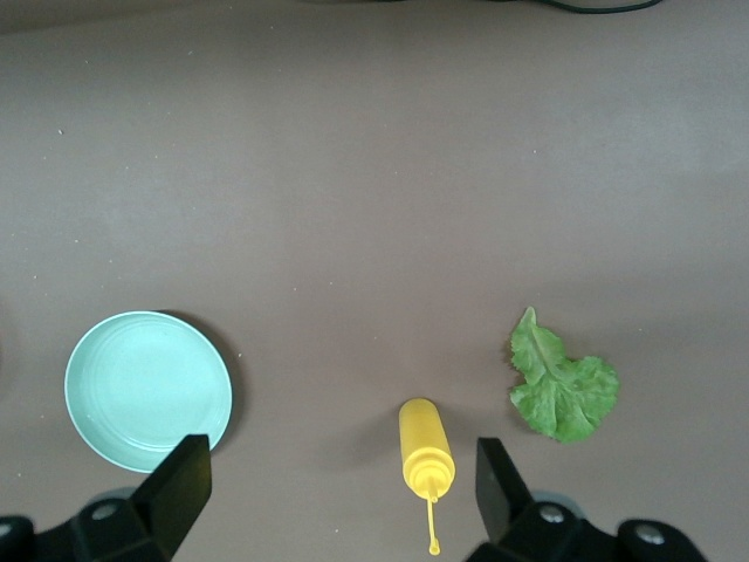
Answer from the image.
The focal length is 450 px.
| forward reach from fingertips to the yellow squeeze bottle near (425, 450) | 24.0 centimeters |
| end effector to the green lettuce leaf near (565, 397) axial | 35.6 centimeters |
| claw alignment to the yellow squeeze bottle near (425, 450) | 5.7 centimeters right, then 12.3 centimeters down |
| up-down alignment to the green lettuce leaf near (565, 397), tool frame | 11.8 centimeters down |
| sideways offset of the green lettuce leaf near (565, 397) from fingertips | 23.7 centimeters right |
